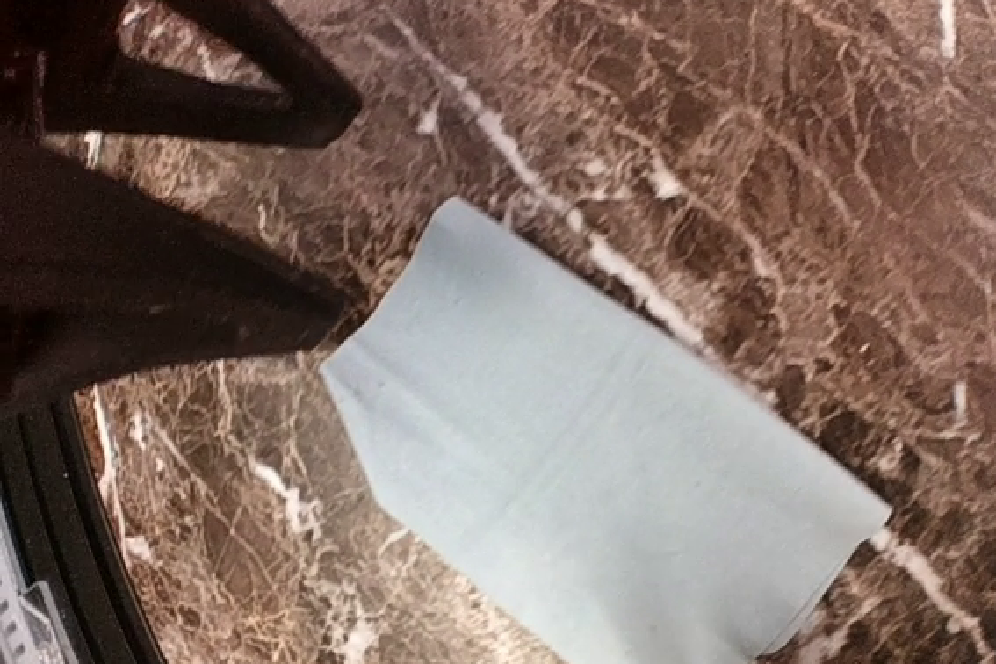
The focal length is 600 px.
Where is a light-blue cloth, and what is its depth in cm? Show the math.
Pixel: (599, 476)
Edges: (482, 591), (678, 345)
Span in pixels = √((678 - 482)² + (591 - 345)²) = 315 px
Actual span ≈ 7.9 cm
Depth = focal length · actual span / span in pixels = 600 · 7.9 / 315 = 15.0 cm
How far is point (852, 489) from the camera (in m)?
0.132
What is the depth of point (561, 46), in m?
0.155
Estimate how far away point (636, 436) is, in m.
0.144
